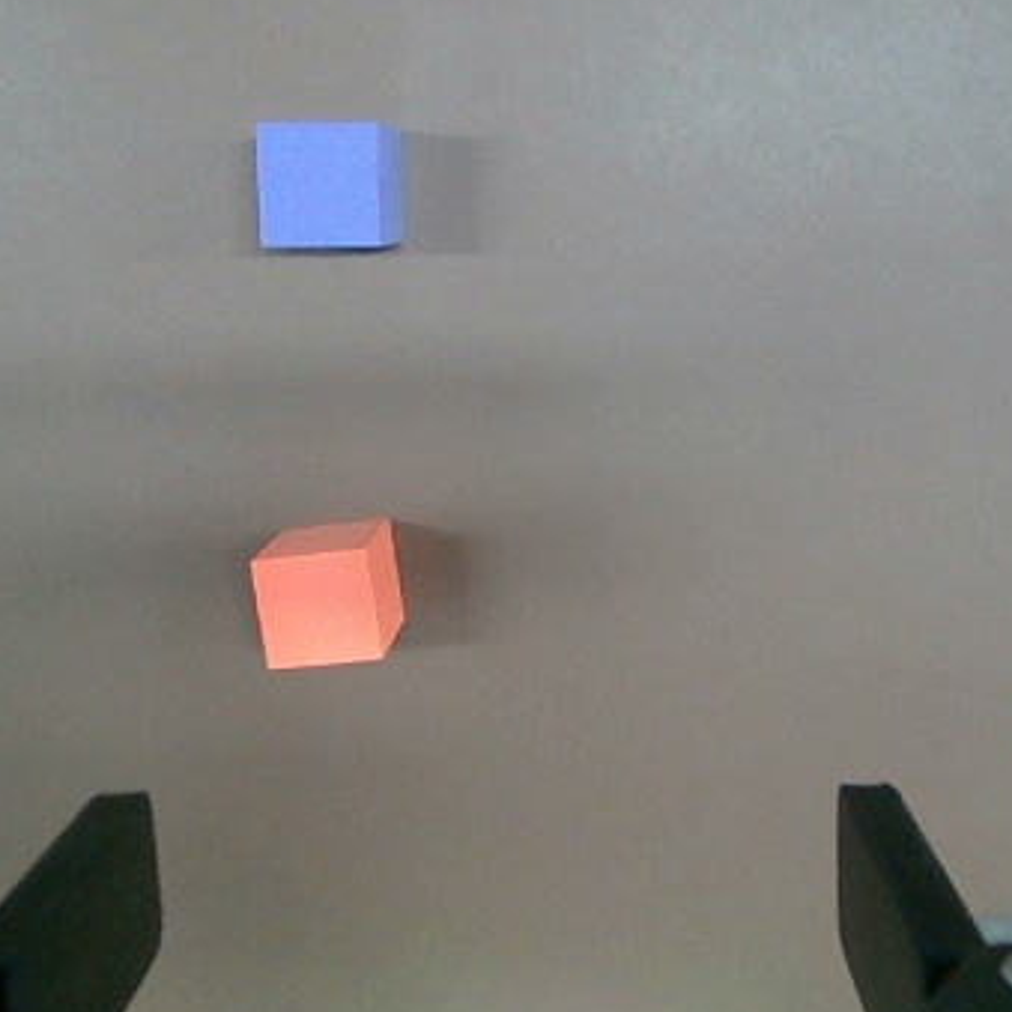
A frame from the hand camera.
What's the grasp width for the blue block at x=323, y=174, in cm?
Side to side, the width of the blue block at x=323, y=174 is about 7.0 centimeters.

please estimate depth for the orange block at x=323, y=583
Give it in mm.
The orange block at x=323, y=583 appears at a camera distance of 593 millimeters.

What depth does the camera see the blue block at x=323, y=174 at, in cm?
From where the picture was taken, the blue block at x=323, y=174 is about 55.6 centimeters away.

